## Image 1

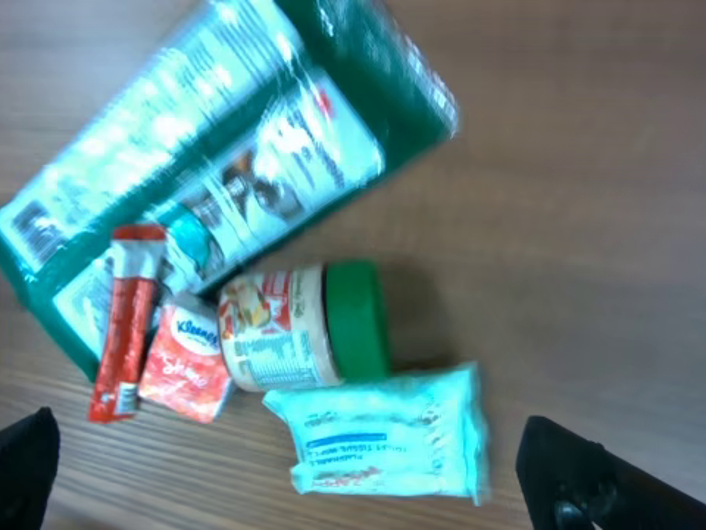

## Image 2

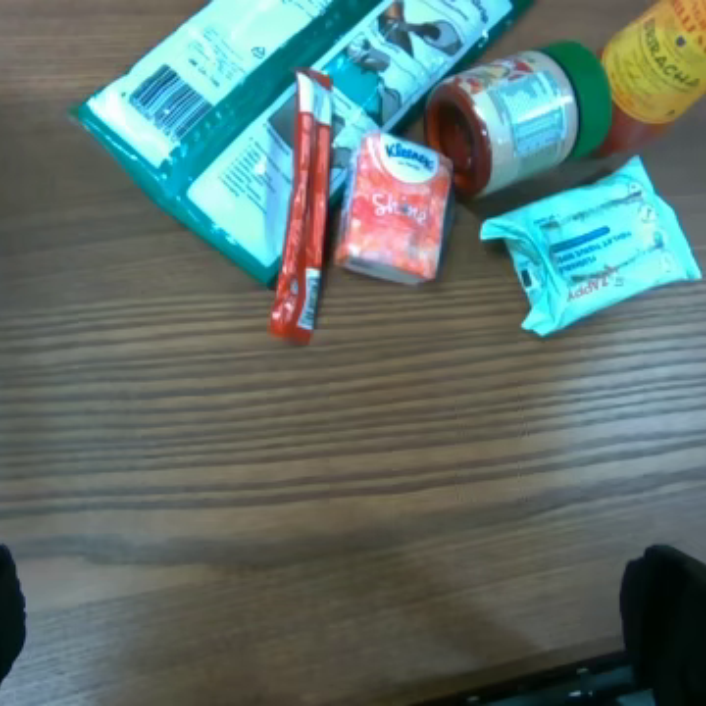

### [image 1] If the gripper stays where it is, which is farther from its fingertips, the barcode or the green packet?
the barcode

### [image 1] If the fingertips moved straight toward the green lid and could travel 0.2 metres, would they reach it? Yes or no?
yes

